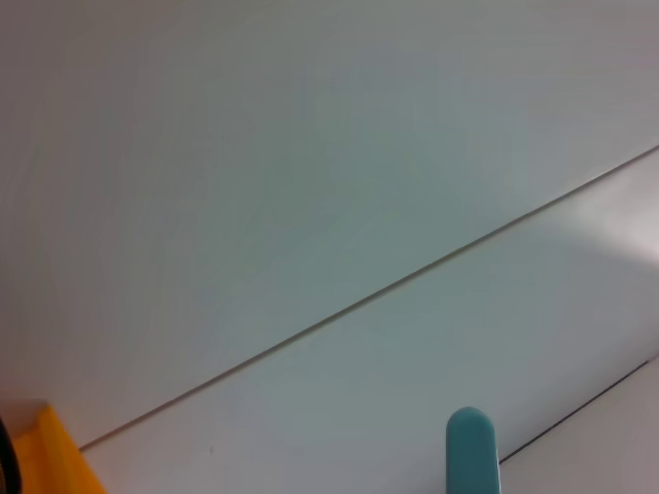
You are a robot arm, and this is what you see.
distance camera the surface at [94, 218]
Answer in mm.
Close to 411 mm.
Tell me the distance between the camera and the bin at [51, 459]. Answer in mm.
Its depth is about 421 mm.
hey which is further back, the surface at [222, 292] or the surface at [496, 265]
The surface at [496, 265] is deeper.
